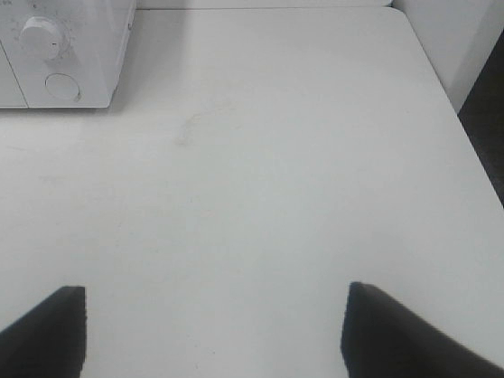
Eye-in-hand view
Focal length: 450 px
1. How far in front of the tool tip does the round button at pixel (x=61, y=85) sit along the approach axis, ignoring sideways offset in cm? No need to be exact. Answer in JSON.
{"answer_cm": 38}
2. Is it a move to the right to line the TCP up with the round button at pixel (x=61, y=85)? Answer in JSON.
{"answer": false}
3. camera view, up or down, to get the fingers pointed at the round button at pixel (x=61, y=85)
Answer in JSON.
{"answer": "up"}
